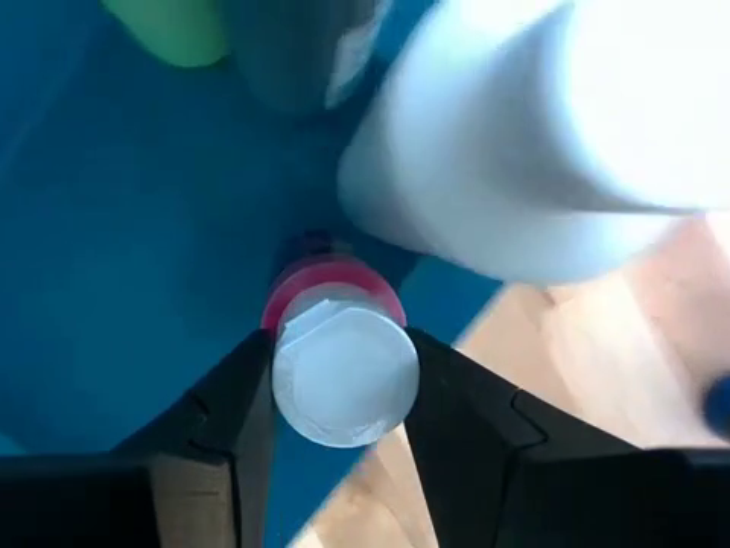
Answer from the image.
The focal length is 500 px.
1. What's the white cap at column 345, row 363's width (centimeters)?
I'd estimate 2.6 centimeters.
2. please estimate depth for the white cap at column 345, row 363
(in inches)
I'd estimate 3.5 inches.
